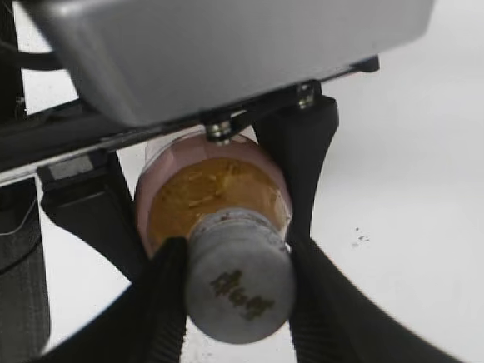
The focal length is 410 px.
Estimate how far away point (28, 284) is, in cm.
100.1
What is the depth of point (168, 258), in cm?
10.2
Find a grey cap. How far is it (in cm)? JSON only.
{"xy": [241, 285], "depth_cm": 10.1}
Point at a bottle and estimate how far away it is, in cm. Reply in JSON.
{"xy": [207, 193], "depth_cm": 13.6}
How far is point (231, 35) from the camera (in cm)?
6.3
